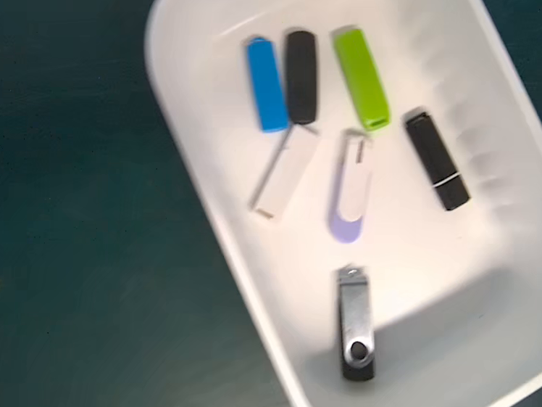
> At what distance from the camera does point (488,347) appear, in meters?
0.266m.
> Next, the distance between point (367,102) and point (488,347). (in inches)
5.5in.
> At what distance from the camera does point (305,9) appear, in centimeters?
28.5cm.
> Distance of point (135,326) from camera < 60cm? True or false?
True.
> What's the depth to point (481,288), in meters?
0.293m.
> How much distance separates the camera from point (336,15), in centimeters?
28.6cm.
